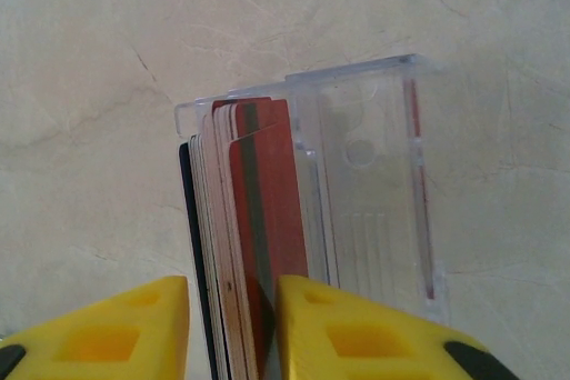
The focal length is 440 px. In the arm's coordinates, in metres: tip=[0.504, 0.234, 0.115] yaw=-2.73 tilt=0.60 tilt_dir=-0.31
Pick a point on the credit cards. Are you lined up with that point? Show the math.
Credit cards: pixel (257, 221)
Spot straight below the gripper: (230, 298)
Error right in the picture ≈ 0.006 m
Error up in the picture ≈ 0.017 m
Picture right, in the arm's axes = (cos(yaw), sin(yaw)) = (cos(-2.73), sin(-2.73)) = (-0.916, -0.400)
Picture up, in the arm's axes = (-sin(yaw), cos(yaw)) = (0.400, -0.916)
Move = error right × picture right + error up × picture up = 0.006 × (-0.916, -0.400) + 0.017 × (0.400, -0.916) = (0.001, -0.018) m
Target = tip + move = (0.504, 0.234) + (0.001, -0.018) = (0.505, 0.216) m
Length of the move = √(0.001² + (-0.018)²) = 0.018 m
Lined up (within 0.02 m)? 0.018 < 0.02, so yes
